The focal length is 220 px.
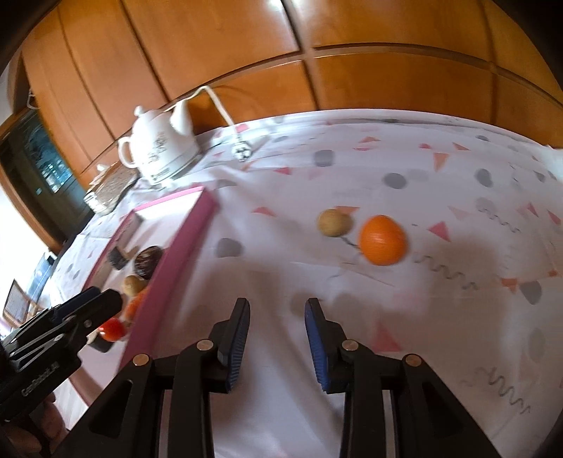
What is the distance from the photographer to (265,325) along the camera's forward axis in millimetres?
152

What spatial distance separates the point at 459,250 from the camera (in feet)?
0.461

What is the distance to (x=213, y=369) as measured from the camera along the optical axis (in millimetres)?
66

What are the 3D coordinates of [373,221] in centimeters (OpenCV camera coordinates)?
(7.5, -1.9, 15.6)

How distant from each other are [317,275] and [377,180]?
0.144 metres

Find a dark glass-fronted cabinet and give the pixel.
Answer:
(42, 166)

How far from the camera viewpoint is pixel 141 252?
22.5 cm

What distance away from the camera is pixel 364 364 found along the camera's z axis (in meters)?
0.064

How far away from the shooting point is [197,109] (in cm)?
43.5

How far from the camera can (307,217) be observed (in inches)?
8.49

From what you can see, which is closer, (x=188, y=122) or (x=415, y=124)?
(x=415, y=124)

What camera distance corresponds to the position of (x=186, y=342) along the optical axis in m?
0.158

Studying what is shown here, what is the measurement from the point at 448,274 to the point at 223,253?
0.680ft

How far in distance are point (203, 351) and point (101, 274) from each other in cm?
31.4

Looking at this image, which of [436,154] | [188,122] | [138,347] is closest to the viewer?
[138,347]

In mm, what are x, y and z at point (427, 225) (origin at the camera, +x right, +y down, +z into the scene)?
(143, -20, 169)

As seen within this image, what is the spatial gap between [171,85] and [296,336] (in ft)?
1.975

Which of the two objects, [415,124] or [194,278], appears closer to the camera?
[194,278]
